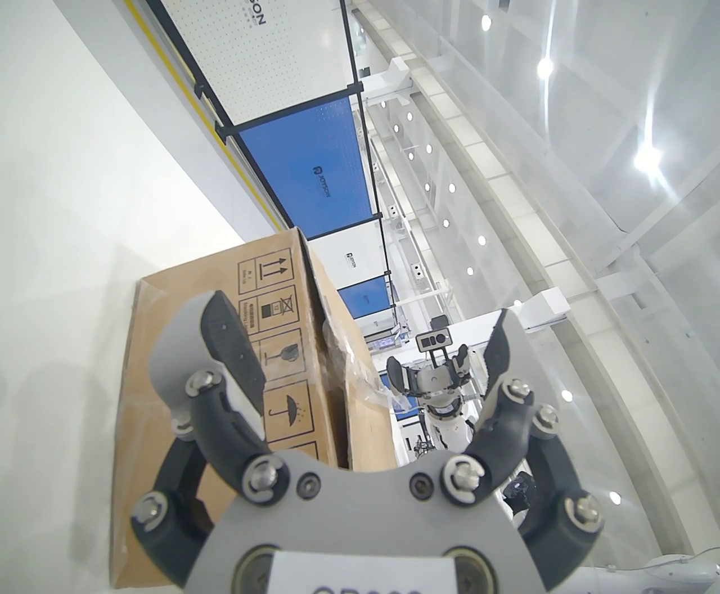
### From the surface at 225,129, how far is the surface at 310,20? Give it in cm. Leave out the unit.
97.1

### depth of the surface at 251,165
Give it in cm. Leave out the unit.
236.4

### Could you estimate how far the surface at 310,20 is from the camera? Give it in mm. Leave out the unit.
1597

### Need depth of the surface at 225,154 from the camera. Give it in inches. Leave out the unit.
81.4

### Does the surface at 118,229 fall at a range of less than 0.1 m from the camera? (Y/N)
N

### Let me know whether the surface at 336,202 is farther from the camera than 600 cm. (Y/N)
N

